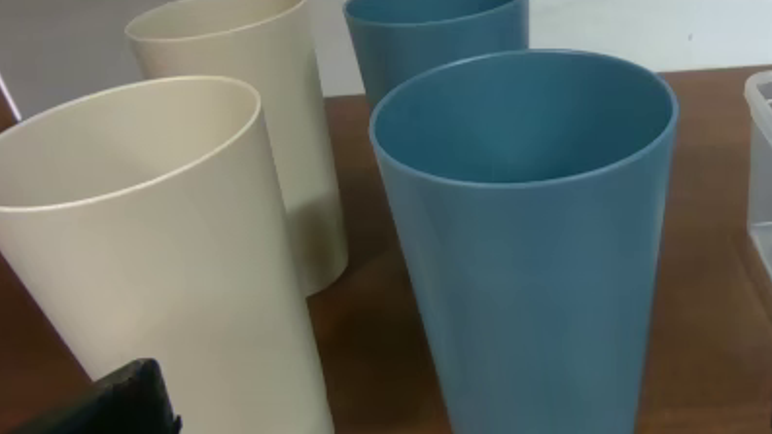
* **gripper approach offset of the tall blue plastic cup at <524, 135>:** 0.15 metres
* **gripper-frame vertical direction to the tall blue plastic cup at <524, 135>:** down
